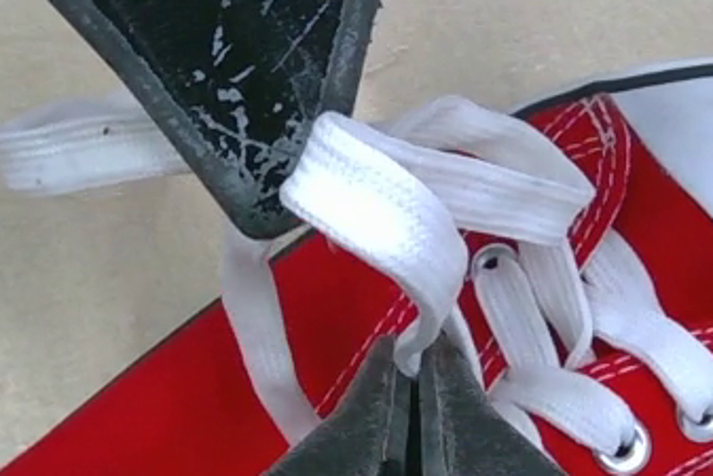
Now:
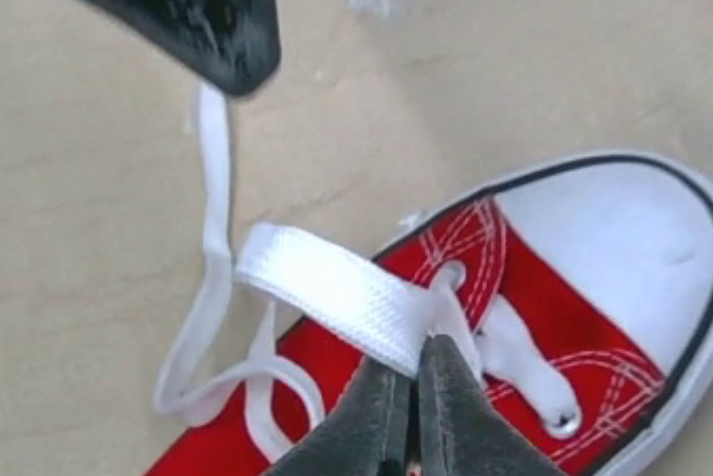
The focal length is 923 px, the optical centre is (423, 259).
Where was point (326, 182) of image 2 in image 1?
hidden
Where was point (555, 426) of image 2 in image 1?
[695, 424]
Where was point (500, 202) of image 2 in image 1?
[620, 103]
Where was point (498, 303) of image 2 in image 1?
[612, 242]
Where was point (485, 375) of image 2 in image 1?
[585, 332]
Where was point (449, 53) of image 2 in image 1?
out of view
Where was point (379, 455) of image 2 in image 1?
on the gripper
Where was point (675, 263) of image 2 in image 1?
out of view
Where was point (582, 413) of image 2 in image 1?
out of view
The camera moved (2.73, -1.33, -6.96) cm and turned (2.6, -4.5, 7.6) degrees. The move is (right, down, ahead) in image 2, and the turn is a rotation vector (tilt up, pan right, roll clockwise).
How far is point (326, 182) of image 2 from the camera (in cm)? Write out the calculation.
Match in image 1: hidden, so can't triangulate
Depth by eye ≈ 29.8 cm
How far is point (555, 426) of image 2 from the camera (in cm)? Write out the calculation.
Match in image 1: (695, 424)
Lens distortion: small
Corrected for the turn = (695, 424) rotated by (-2.6, 4.5, -7.6) degrees = (802, 429)
Shift in x = 802 - 555 = 247 px
Pixels from centre = 802 - 423 = 379 px
Depth = (focal length × move right - pixels from centre × move ahead) / shift = (923 × 2.73 - 379 × (-6.96)) / 247 = (2519.79 - (-2637.84)) / 247 = 5157.63 / 247 = 20.9 cm
